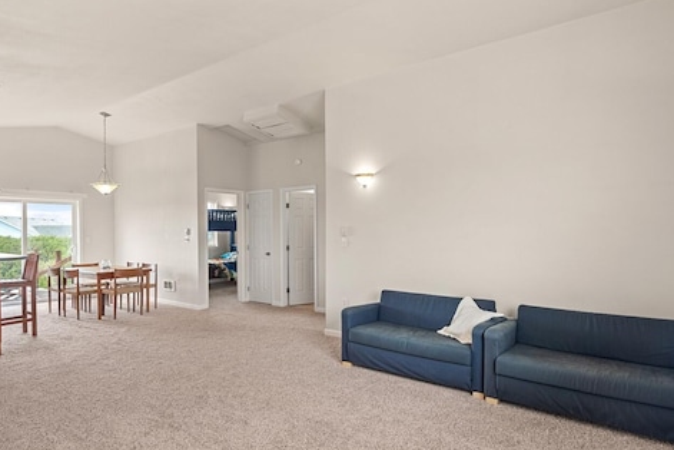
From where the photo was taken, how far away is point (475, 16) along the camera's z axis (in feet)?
13.1

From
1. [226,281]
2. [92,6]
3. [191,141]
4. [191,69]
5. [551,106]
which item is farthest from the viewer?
[226,281]

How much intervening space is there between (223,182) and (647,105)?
20.1 feet

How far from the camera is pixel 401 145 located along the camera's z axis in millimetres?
5061

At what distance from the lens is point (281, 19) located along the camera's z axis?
13.1ft

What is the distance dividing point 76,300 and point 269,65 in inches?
179

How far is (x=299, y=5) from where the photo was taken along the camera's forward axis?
374 cm

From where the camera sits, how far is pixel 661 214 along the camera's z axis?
3.62m

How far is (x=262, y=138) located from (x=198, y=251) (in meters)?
2.23

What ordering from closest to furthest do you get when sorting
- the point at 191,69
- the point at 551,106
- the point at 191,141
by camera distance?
the point at 551,106, the point at 191,69, the point at 191,141

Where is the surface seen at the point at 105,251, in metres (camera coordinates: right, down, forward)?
(-4.50, 0.52, 8.68)

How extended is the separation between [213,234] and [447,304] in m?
8.20

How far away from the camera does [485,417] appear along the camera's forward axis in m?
3.25

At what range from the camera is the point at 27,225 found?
774cm

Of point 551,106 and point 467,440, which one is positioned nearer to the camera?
point 467,440

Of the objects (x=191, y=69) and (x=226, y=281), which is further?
(x=226, y=281)

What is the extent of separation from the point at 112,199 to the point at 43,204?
1216 mm

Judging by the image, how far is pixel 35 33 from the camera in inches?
150

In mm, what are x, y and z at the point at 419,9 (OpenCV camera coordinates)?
(700, -1830, 3947)

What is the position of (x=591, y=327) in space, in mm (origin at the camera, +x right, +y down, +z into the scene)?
(1955, 790, 3590)

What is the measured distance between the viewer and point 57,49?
4192 millimetres

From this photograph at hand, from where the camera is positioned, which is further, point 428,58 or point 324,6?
point 428,58

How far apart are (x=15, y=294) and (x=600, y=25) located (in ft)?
29.5
